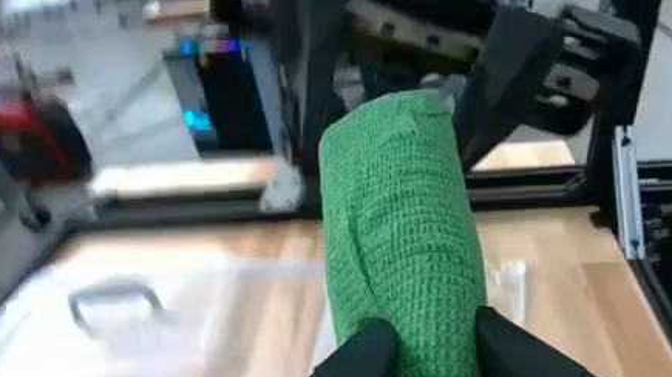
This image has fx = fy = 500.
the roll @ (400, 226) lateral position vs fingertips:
left 0.5 centimetres
